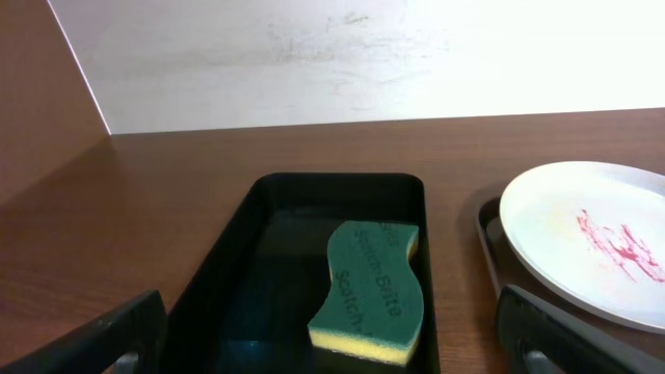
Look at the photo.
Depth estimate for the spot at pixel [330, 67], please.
Somewhere near 0.576 m.
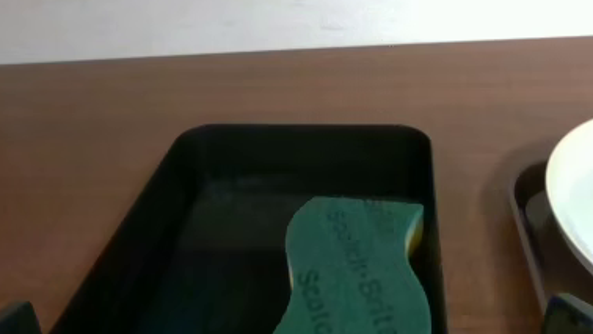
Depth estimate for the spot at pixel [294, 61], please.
Somewhere near 0.580 m.
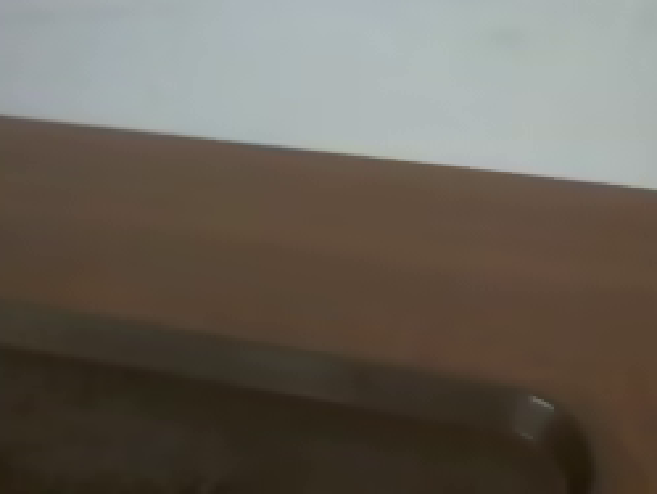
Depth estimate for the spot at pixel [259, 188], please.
Somewhere near 0.597 m.
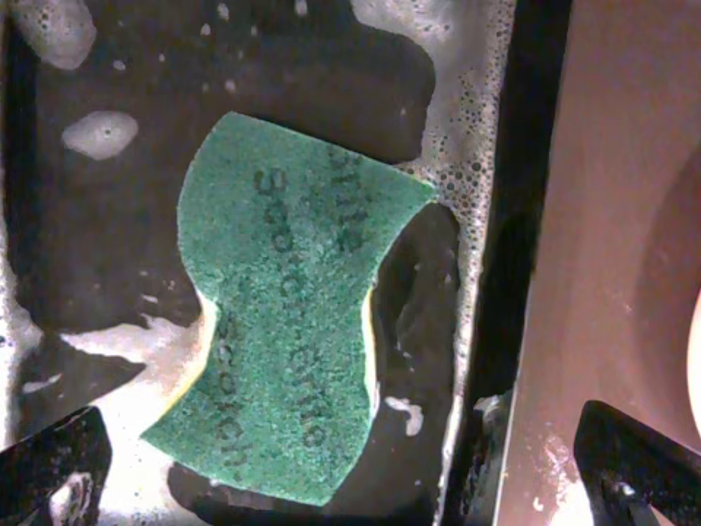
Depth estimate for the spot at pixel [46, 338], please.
Somewhere near 0.169 m.
